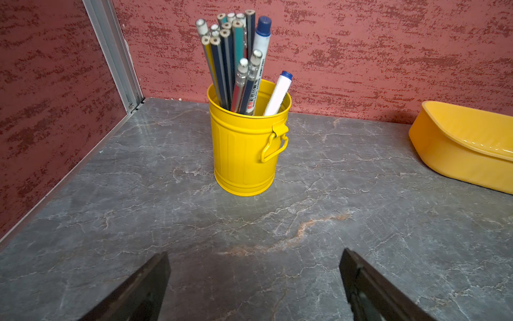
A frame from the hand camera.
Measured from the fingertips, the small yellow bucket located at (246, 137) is 11cm away.
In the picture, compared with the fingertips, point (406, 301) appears lower.
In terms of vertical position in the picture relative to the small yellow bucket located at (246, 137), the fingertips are further down.
